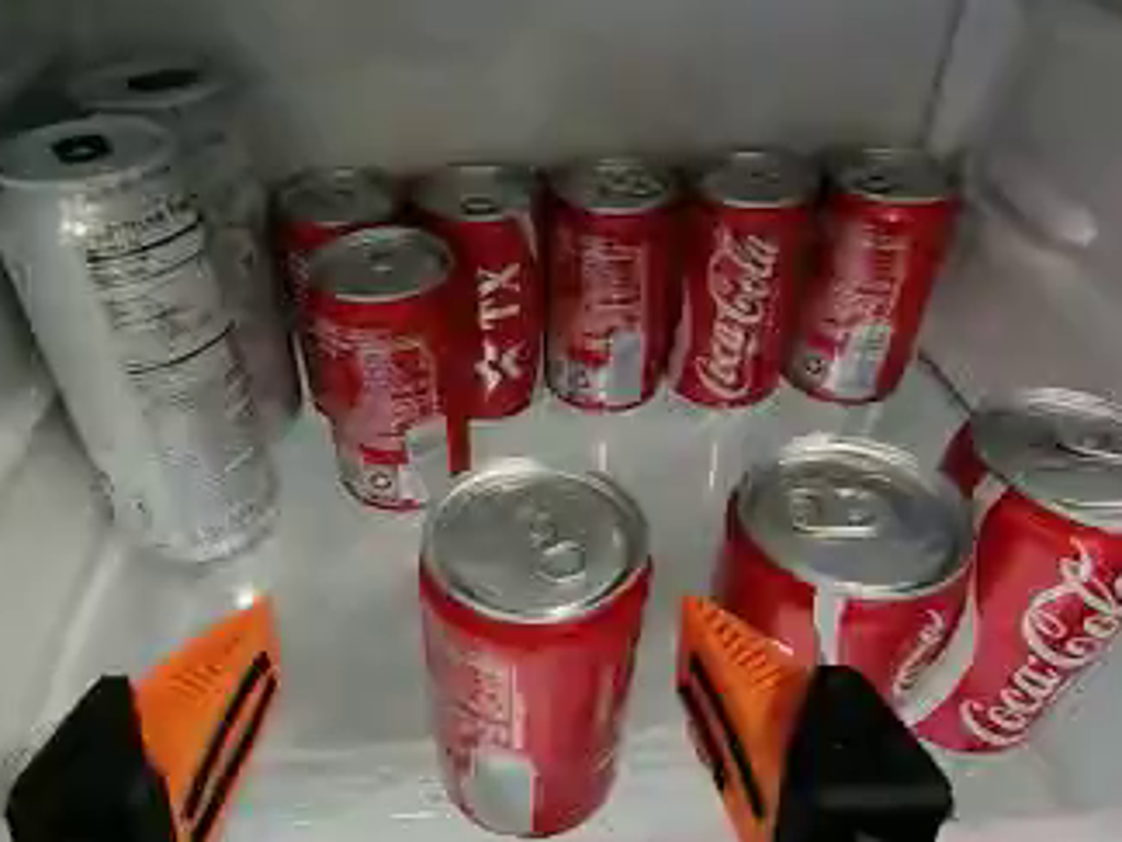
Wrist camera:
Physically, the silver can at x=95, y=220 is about 159mm in length.
